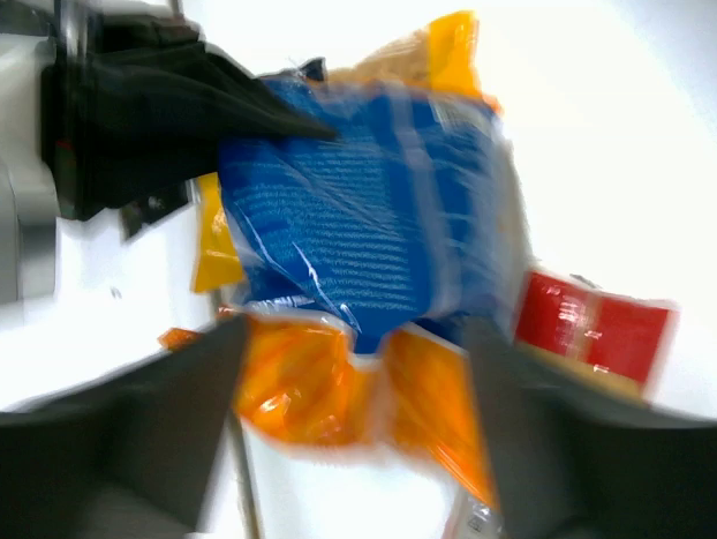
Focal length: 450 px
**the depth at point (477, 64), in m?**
approx. 0.361 metres

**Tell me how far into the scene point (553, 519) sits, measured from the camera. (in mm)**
approx. 74 millimetres

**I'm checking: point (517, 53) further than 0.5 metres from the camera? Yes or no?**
no

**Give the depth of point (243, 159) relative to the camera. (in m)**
approx. 0.194 metres

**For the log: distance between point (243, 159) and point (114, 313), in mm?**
approx. 437 millimetres

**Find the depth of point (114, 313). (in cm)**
approx. 54.4 centimetres

